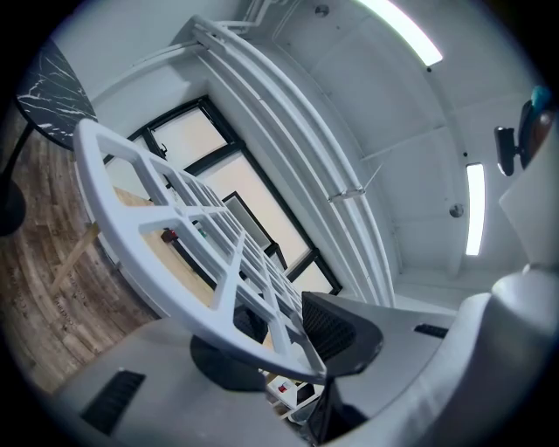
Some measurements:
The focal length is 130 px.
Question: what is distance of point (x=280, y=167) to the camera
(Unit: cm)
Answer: 127.7 cm

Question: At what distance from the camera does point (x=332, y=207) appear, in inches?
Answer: 54.1 in

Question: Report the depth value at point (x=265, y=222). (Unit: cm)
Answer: 153.7 cm

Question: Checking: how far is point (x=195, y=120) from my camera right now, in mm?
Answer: 1163 mm

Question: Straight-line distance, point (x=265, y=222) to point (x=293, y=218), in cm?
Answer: 36.6 cm

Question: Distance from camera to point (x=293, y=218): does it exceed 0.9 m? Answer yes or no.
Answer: yes

